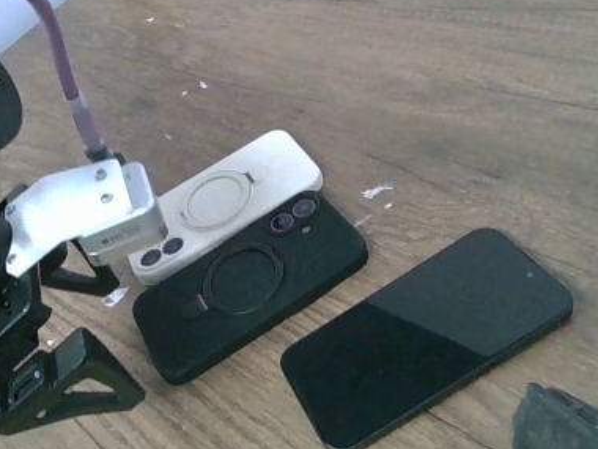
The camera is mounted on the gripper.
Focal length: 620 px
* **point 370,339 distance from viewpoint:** 0.349 meters
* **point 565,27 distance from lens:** 0.477 meters
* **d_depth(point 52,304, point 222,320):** 0.069 meters
